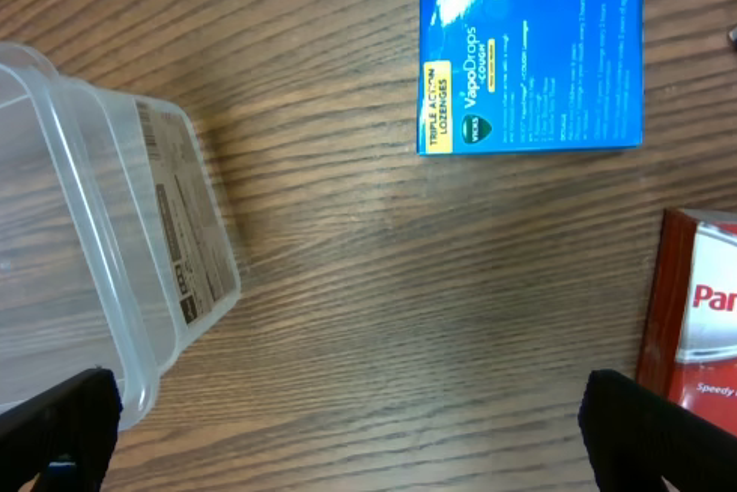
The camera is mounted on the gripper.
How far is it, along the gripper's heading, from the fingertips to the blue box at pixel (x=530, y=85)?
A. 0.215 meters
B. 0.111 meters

B

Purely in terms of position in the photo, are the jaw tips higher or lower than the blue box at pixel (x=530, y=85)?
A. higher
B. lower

B

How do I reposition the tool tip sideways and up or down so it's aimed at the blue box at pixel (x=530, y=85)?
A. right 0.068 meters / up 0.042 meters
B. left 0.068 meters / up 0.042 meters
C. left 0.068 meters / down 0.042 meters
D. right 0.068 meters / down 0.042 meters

A

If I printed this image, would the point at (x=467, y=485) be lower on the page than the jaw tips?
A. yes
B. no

A

